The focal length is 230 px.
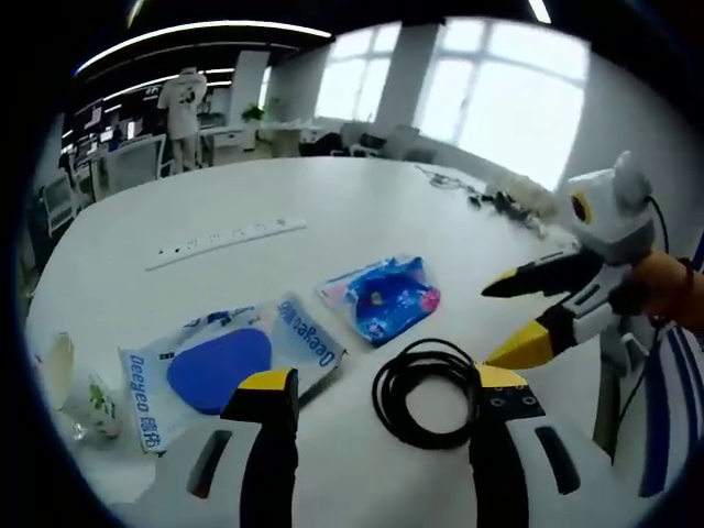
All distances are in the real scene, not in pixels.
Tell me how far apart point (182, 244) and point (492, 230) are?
75.3cm

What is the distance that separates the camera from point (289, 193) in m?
0.523

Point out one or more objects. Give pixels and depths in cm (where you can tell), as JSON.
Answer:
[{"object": "blue Deeyeo wipes pack", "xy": [230, 363], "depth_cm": 16.3}, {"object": "white power strip", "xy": [227, 241], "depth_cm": 31.8}, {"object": "coiled black cable", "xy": [427, 389]}, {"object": "white table", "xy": [330, 199], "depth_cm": 53.0}, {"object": "standing person", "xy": [183, 105]}, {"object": "crumpled paper cup", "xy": [73, 386]}]

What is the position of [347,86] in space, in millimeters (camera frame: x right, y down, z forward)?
(-422, -2856, 2767)

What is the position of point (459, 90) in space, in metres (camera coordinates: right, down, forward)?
(0.868, -1.842, 1.743)

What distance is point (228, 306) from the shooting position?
225 millimetres

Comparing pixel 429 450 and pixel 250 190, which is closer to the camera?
pixel 429 450

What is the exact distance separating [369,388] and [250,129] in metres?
3.007

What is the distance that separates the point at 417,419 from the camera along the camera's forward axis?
0.173 meters

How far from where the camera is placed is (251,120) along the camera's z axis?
2424 mm

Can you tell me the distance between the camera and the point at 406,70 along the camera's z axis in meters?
2.022

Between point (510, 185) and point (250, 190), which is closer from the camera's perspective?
point (250, 190)

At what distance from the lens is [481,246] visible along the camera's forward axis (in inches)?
19.86

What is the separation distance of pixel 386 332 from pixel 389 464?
138 millimetres

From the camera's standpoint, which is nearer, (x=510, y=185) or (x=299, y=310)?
(x=299, y=310)

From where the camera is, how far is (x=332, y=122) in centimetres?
319.7

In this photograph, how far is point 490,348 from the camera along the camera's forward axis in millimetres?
259

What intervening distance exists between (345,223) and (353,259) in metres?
0.121
